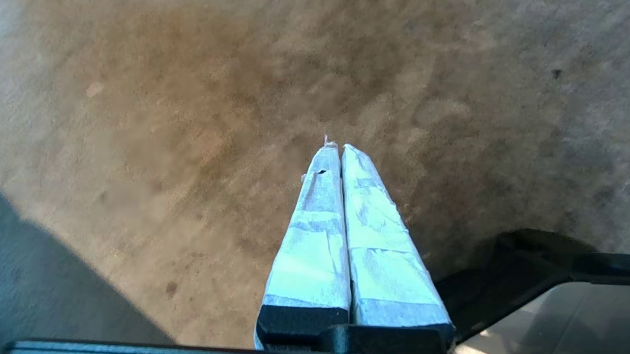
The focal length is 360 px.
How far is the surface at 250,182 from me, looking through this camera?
56.6 cm
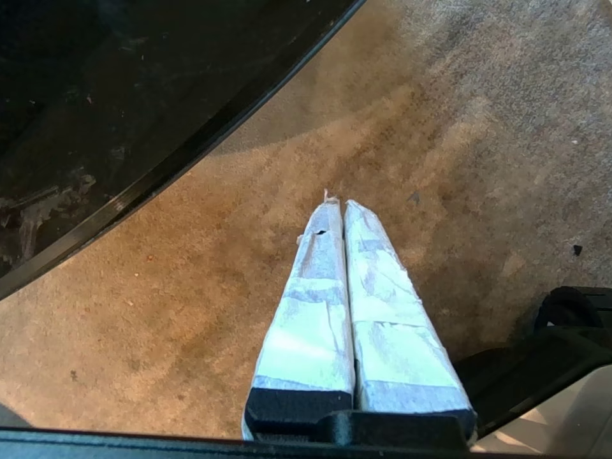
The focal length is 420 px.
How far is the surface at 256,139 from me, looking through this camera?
54.9 cm
